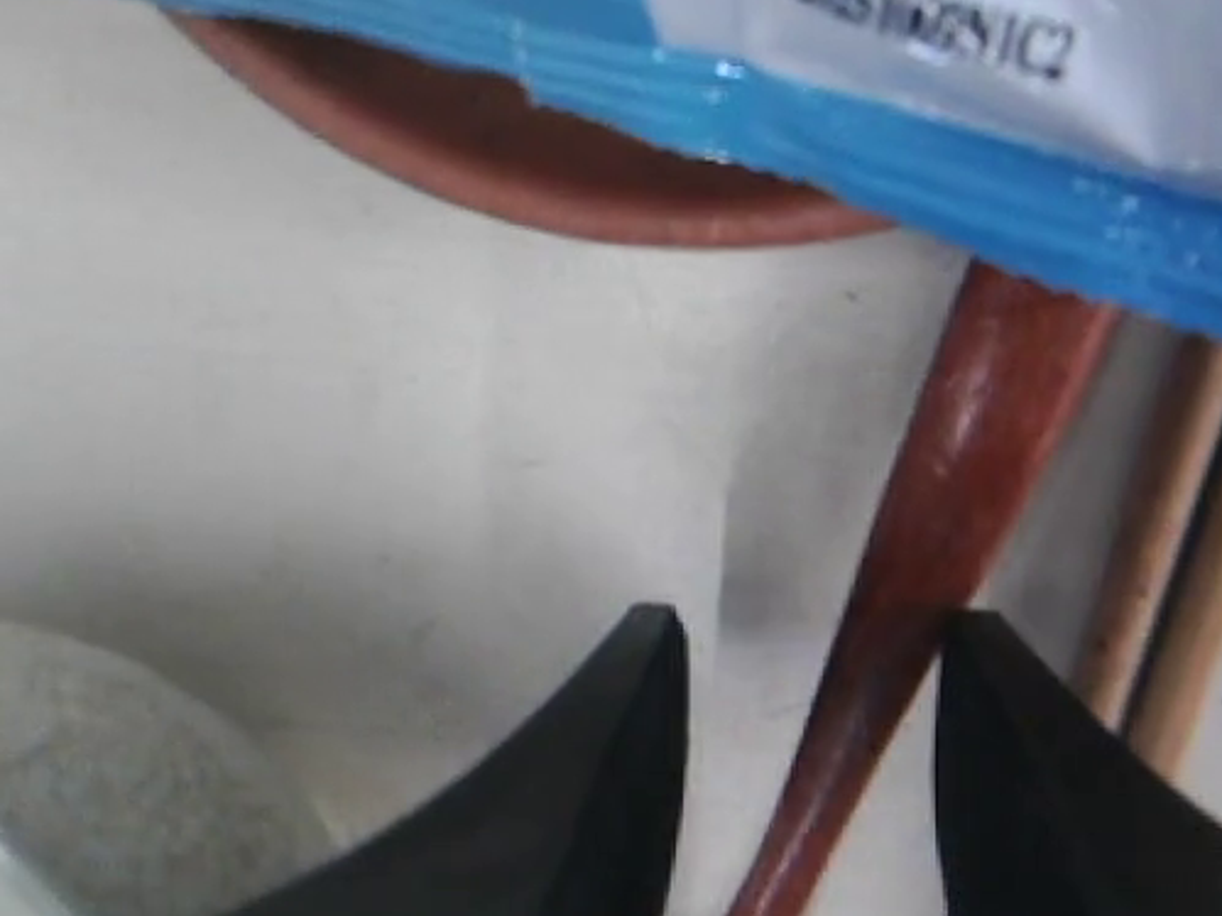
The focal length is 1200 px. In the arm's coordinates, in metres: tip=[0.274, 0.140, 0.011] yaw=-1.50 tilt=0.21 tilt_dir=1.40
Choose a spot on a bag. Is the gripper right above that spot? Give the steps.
Bag: at (1139, 74)
Where the gripper would land: (809, 693)
Offset right in the image: about 0.023 m
Offset up in the image: about 0.066 m
Image right, in the arm's axes = (cos(yaw), sin(yaw)) = (cos(-1.50), sin(-1.50)) = (0.071, -0.997)
Image up, in the arm's axes = (-sin(yaw), cos(yaw)) = (0.997, 0.071)
Move = offset right * image right + offset up * image up = 0.023 * (0.071, -0.997) + 0.066 * (0.997, 0.071) = (0.067, -0.018) m
Goal = tip + move = (0.274, 0.140) + (0.067, -0.018) = (0.341, 0.122) m
Length of the move = sqrt(0.067^2 + (-0.018)^2) = 0.069 m
Lined up (within 0.02 m)? 0.069 >= 0.02, so no
